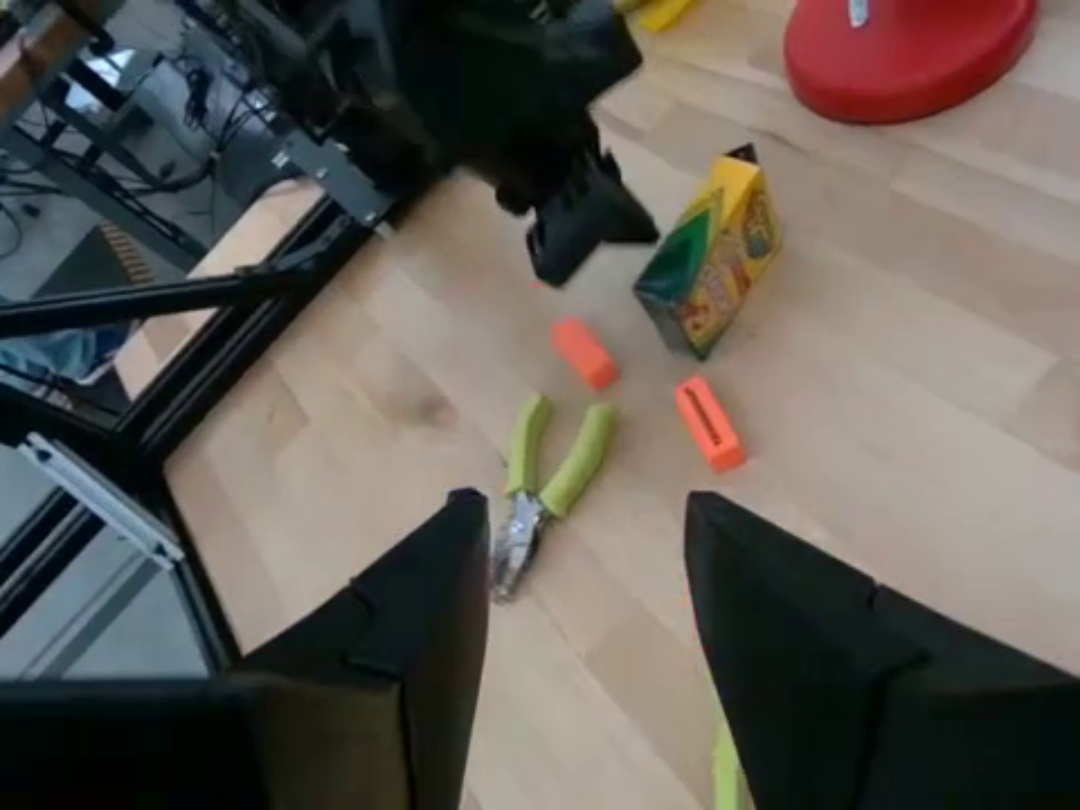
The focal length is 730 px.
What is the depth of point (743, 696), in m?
0.09
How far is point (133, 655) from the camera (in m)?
1.78
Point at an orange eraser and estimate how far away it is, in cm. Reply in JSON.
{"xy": [707, 424], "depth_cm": 41.9}
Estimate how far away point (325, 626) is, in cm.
6.6
